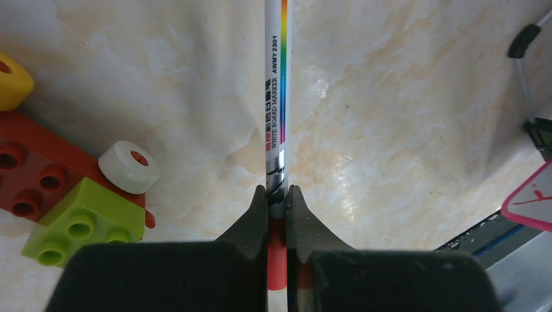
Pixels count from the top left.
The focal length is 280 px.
Which one is more in the foreground, the toy bricks at (x=78, y=224) or the point at (x=334, y=154)?
A: the toy bricks at (x=78, y=224)
B: the point at (x=334, y=154)
-> A: the toy bricks at (x=78, y=224)
How far away from the viewer does the marker at (x=275, y=97) sit?
A: 44.6 centimetres
B: 10.6 centimetres
C: 5.2 centimetres
D: 21.8 centimetres
-> B: 10.6 centimetres
which one is more distant the point at (x=314, y=225) or the point at (x=454, y=140)
A: the point at (x=454, y=140)
B: the point at (x=314, y=225)
-> A: the point at (x=454, y=140)
Would you say the point at (x=465, y=95) sits under 40 centimetres away from the camera?
A: Yes
B: No
-> A: Yes
The point at (x=184, y=35) or the point at (x=515, y=278): which one is farther away from the camera?
A: the point at (x=184, y=35)
B: the point at (x=515, y=278)
-> B: the point at (x=515, y=278)
Give me the depth of the point at (x=15, y=153).
A: 7.2 centimetres
B: 15.8 centimetres
C: 4.9 centimetres
D: 10.7 centimetres
-> D: 10.7 centimetres
Estimate, in the real 3D scene, the distance from the marker at (x=275, y=97) to the toy bricks at (x=78, y=224).
A: 3.2 centimetres
B: 9.4 centimetres
C: 5.5 centimetres
-> B: 9.4 centimetres
